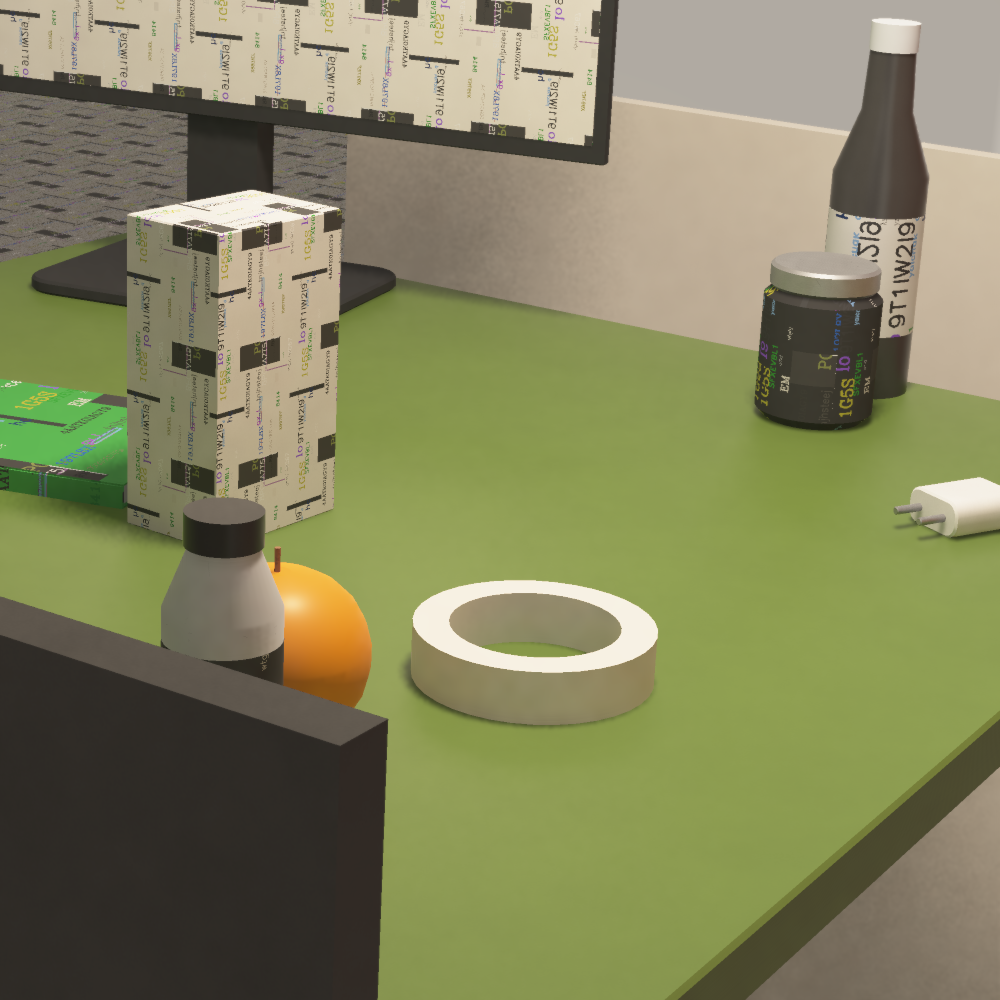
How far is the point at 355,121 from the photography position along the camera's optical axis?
1.61 meters

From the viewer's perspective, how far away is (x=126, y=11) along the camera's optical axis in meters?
1.65

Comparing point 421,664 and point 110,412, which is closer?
point 421,664

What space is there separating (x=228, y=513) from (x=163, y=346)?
319mm

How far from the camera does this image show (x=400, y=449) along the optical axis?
135.4cm

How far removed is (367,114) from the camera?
1.60m

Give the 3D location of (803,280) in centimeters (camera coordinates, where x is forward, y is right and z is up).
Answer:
(140.3, 17.9, 12.9)

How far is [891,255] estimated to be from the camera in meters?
1.47

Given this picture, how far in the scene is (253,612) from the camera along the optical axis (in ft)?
2.84

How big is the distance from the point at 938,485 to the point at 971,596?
0.373 feet

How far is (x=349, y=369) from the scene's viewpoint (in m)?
1.51

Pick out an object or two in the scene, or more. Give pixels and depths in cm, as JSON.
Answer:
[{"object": "jar", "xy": [819, 340], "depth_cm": 140.7}, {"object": "bottle", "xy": [885, 193], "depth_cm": 145.9}]

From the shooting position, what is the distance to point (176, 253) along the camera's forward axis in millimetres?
1149

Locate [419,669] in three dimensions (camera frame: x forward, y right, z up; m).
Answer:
(1.031, -0.035, -0.073)

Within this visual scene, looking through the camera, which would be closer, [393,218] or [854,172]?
[854,172]

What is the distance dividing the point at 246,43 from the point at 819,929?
2.985ft

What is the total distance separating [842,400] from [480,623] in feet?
1.38

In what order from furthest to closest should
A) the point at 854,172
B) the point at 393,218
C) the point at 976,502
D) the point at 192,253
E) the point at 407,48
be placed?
the point at 393,218
the point at 407,48
the point at 854,172
the point at 976,502
the point at 192,253
